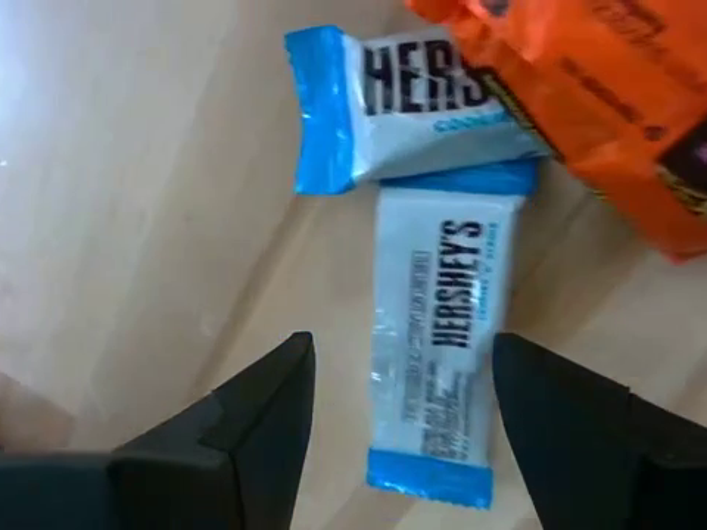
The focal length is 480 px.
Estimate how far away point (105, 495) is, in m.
0.036
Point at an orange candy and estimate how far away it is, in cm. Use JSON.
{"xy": [623, 89], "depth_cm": 6.8}
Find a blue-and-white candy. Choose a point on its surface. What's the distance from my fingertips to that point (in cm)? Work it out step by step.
Where the fingertips would meet: at (406, 353), depth: about 11.0 cm
Blue-and-white candy: at (439, 346), depth: about 11.4 cm
Forward = object depth - fingertip depth = 11.4 - 11.0 = 0.4 cm
Right of the fingertips: about 0.8 cm
Down from the fingertips: about -0.1 cm
Distance = sqrt(forward^2 + right^2 + down^2) = sqrt(0.4^2 + 0.8^2 + (-0.1)^2) = 0.9 cm
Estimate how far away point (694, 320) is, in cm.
10.7
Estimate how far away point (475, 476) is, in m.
0.123
